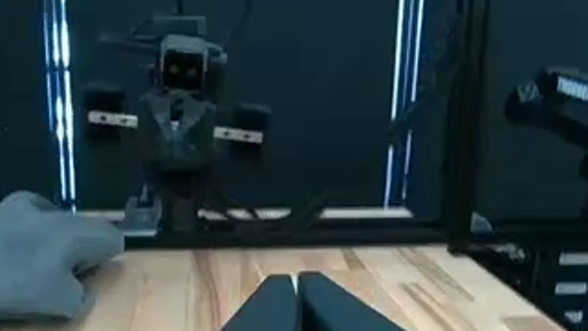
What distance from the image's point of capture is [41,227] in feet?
1.838

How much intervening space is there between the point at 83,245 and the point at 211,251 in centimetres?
18.9

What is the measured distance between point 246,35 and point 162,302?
96.0cm

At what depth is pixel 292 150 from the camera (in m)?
1.474

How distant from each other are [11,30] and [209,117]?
107.5cm

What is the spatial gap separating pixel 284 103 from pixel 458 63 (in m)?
0.764

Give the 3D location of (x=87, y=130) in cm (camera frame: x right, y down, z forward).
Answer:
(-21.0, -3.5, 58.8)

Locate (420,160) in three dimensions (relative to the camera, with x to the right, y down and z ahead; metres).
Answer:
(0.305, -0.011, 1.485)

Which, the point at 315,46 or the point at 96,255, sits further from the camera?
the point at 315,46

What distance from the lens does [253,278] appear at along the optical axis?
2.102 ft

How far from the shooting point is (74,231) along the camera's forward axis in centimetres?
57.6

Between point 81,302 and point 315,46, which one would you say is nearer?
point 81,302

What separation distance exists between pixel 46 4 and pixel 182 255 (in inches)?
38.69

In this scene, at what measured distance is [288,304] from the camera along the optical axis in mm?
87

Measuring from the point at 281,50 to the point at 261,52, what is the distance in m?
0.048

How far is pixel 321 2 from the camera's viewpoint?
141.3cm

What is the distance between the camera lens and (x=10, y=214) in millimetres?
572

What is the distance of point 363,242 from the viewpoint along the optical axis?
30.69 inches

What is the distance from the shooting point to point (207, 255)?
712 mm

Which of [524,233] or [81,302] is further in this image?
[524,233]

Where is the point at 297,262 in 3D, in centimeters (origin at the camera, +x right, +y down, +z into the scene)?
(0.3, 11.6, 70.1)

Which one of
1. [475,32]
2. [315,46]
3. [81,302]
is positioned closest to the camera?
[81,302]

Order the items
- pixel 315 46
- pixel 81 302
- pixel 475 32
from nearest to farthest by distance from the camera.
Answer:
pixel 81 302 → pixel 475 32 → pixel 315 46
